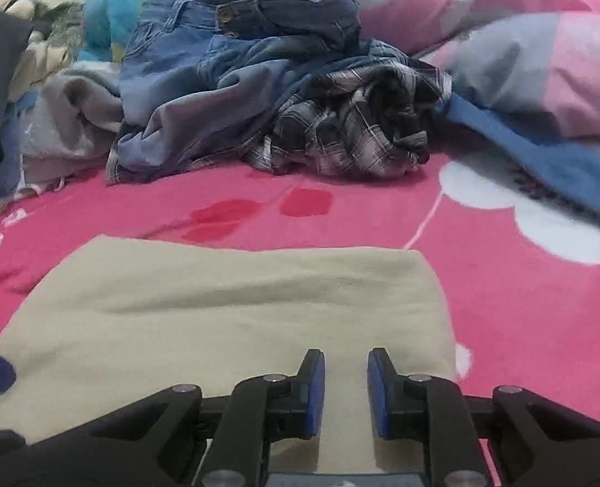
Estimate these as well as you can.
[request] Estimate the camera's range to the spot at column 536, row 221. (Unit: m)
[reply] ~0.266 metres.
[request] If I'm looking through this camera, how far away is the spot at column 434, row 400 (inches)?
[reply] ~3.1 inches.
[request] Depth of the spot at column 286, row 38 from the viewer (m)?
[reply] ~0.403 metres.
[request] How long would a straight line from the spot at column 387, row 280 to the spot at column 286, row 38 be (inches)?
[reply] ~13.1 inches.
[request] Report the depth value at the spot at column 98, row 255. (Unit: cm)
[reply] ~19.6 centimetres.
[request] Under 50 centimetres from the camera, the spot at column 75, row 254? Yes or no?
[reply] Yes.
